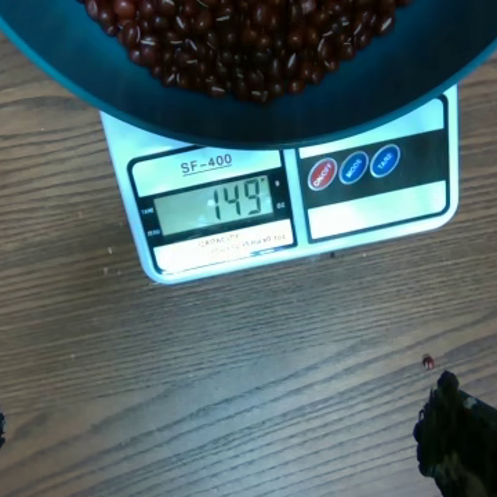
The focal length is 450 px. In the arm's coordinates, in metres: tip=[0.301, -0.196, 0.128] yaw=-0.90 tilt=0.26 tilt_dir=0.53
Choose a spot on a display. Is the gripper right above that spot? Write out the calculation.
Display: pixel (225, 202)
Going straight down, the gripper lands at: (208, 269)
Offset right in the image ≈ 0.008 m
Offset up in the image ≈ 0.032 m
Image right, in the arm's axes = (cos(yaw), sin(yaw)) = (cos(-0.90), sin(-0.90)) = (0.622, -0.783)
Image up, in the arm's axes = (-sin(yaw), cos(yaw)) = (0.783, 0.622)
Move = offset right · image right + offset up · image up = 0.008 · (0.622, -0.783) + 0.032 · (0.783, 0.622) = (0.030, 0.014) m
Goal = tip + move = (0.301, -0.196) + (0.030, 0.014) = (0.331, -0.182) m
Length of the move = √(0.030² + 0.014²) = 0.033 m
Lined up (within 0.02 m)? 0.033 ≥ 0.02, so no
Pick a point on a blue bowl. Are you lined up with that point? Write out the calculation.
Blue bowl: pixel (449, 32)
Going straight down, the gripper lands at: (208, 269)
Offset right in the image ≈ 0.070 m
Offset up in the image ≈ 0.090 m
Image right, in the arm's axes = (cos(yaw), sin(yaw)) = (cos(-0.90), sin(-0.90)) = (0.622, -0.783)
Image up, in the arm's axes = (-sin(yaw), cos(yaw)) = (0.783, 0.622)
Move = offset right · image right + offset up · image up = 0.070 · (0.622, -0.783) + 0.090 · (0.783, 0.622) = (0.114, 0.001) m
Goal = tip + move = (0.301, -0.196) + (0.114, 0.001) = (0.415, -0.195) m
Length of the move = √(0.114² + 0.001²) = 0.114 m
Lined up (within 0.02 m)? 0.114 ≥ 0.02, so no
